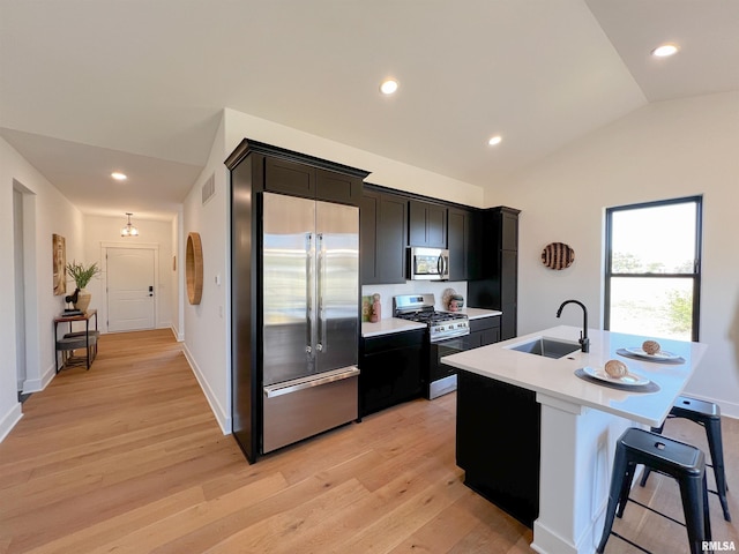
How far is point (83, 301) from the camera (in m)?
4.719
